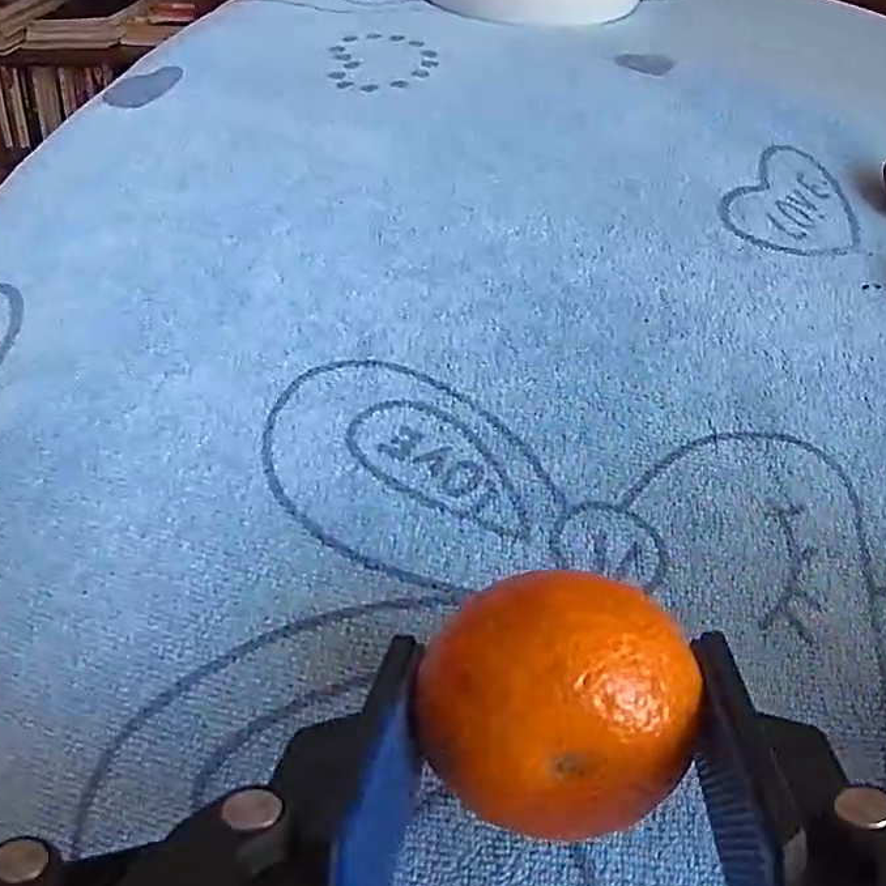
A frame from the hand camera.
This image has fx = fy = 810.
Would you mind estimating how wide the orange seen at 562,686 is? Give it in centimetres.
3.7 cm
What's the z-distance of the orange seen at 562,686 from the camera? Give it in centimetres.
9.6 cm
